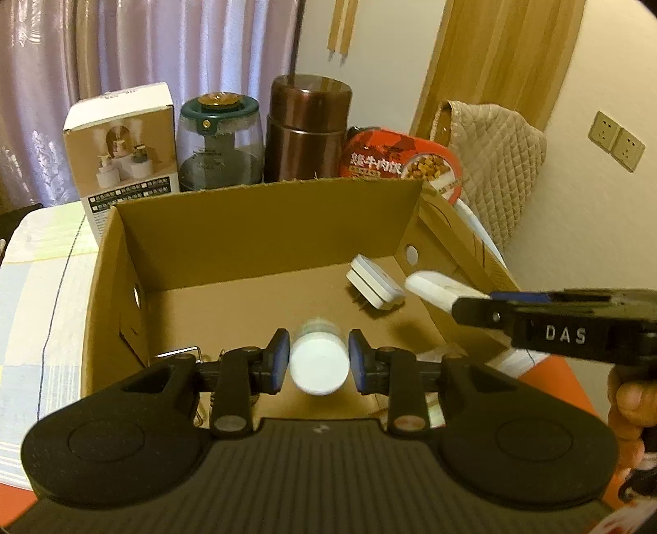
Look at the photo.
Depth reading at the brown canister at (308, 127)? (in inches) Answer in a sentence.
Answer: Measured from the camera, the brown canister at (308, 127) is 14.1 in away.
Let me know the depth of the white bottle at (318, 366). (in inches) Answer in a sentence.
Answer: The estimated depth of the white bottle at (318, 366) from the camera is 5.1 in.
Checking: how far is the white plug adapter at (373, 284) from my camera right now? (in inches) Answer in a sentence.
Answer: The white plug adapter at (373, 284) lies at roughly 12.4 in from the camera.
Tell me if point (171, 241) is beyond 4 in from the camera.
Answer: yes
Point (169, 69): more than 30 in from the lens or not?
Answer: yes
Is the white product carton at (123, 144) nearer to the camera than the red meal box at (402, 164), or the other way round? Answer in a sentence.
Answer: When the red meal box at (402, 164) and the white product carton at (123, 144) are compared by distance to the camera, the closer is the white product carton.
